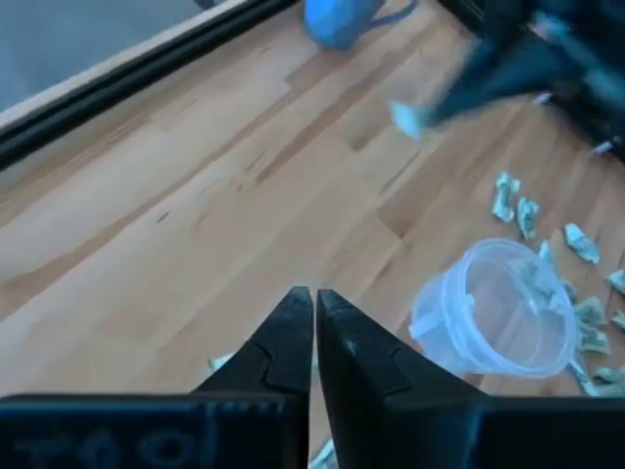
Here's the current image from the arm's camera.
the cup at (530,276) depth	0.364 m.
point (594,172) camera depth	0.594 m.
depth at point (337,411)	0.084 m.
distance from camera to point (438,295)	0.356 m.
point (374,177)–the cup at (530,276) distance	0.170 m.
